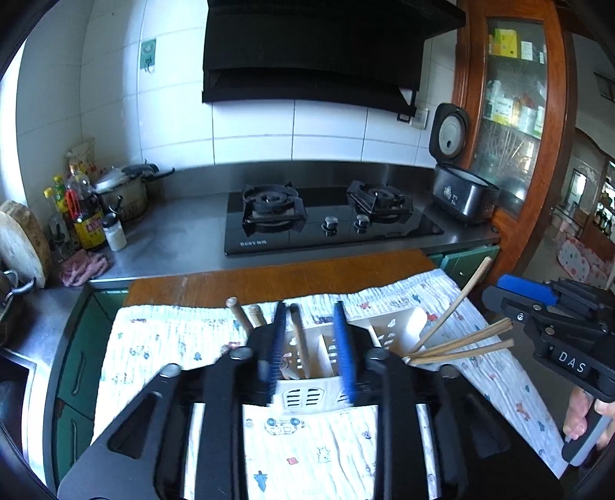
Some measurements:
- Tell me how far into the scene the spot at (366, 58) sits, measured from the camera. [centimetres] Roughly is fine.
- 68 cm
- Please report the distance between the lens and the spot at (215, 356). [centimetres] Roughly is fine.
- 34 cm
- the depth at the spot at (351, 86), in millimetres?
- 775 mm
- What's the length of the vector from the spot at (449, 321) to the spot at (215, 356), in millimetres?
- 457 mm
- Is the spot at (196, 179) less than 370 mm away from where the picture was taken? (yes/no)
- No
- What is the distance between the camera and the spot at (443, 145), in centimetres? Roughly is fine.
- 90 cm
